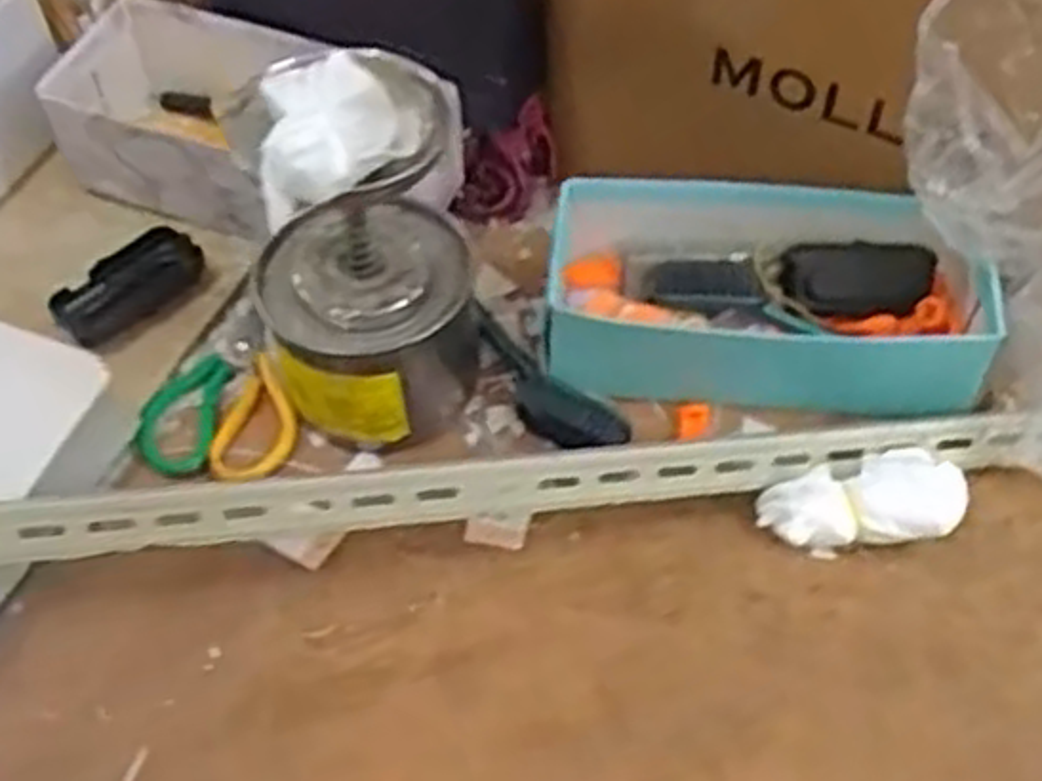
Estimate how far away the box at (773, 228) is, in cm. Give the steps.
Edges: (547, 282), (1004, 313)
True size ≈ 32.6 cm
Apparent size = √((1004 - 547)² + (313 - 282)²) = 458 px
Focal length ≈ 1220 px
Depth = focal length × true size / apparent size = 1220 × 32.6 / 458 = 86.8 cm
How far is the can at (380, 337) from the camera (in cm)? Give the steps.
Edges: (368, 194), (368, 450)
True size ≈ 17.8 cm
Apparent size = 450 - 194 = 256 px
Depth = focal length × true size / apparent size = 1220 × 17.8 / 256 = 84.8 cm
